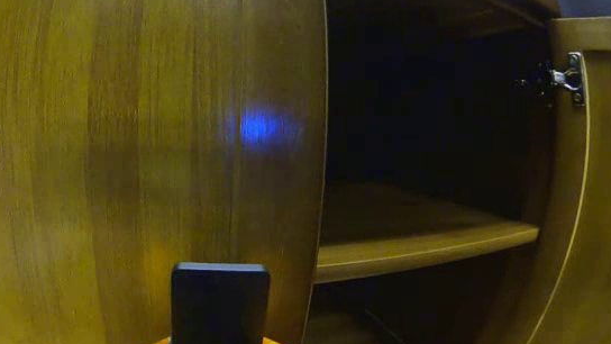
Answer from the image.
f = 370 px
range to the dark upright bar at 220,336: 10.5 cm.
nearest pick (point 70,97, the wooden shelf at 423,235): Point 70,97.
measured distance the dark upright bar at 220,336 to the wooden shelf at 423,235: 19.5 cm.
point 154,35 distance to camera: 11.5 cm.
est. distance point 276,204 to point 154,35: 8.6 cm.
